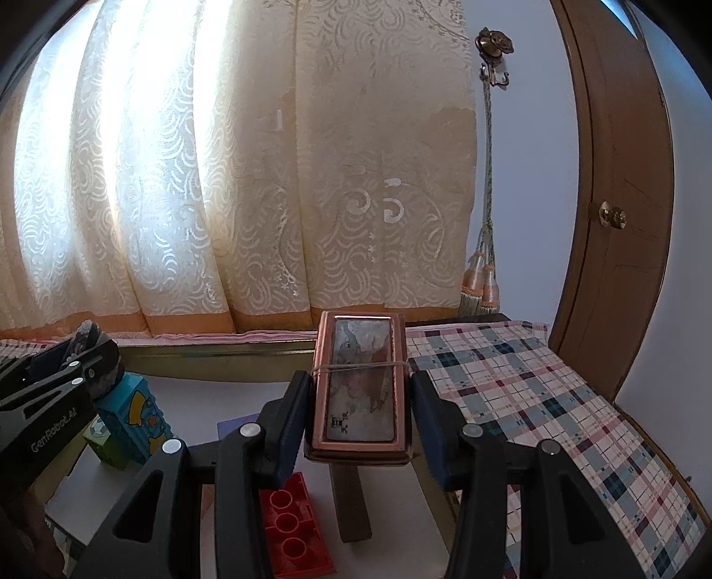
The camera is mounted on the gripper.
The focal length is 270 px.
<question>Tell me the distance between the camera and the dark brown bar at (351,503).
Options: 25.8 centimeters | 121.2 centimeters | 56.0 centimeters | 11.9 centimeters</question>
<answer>11.9 centimeters</answer>
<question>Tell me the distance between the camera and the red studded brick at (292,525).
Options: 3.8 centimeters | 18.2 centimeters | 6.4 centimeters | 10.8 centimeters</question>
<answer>10.8 centimeters</answer>
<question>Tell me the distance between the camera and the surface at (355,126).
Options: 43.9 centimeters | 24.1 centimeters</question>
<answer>24.1 centimeters</answer>
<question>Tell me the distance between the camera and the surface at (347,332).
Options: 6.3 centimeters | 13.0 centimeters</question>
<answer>13.0 centimeters</answer>
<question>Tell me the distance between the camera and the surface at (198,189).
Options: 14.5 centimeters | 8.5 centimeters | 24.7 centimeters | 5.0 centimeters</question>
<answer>24.7 centimeters</answer>
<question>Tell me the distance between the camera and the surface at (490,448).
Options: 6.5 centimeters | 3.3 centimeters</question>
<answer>6.5 centimeters</answer>
